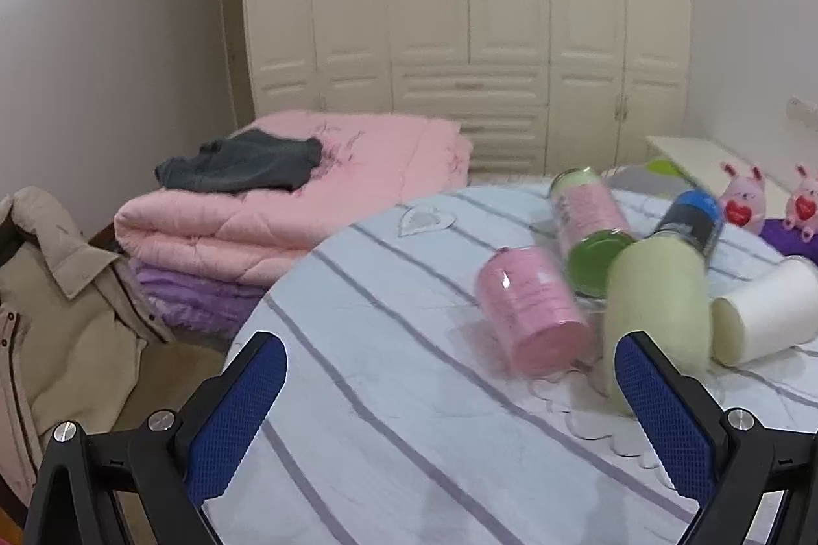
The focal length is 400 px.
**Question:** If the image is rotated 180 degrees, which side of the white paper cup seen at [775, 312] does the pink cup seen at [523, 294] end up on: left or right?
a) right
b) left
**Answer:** a)

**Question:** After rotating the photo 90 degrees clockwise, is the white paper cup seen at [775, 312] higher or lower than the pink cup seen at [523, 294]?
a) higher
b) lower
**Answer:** b)

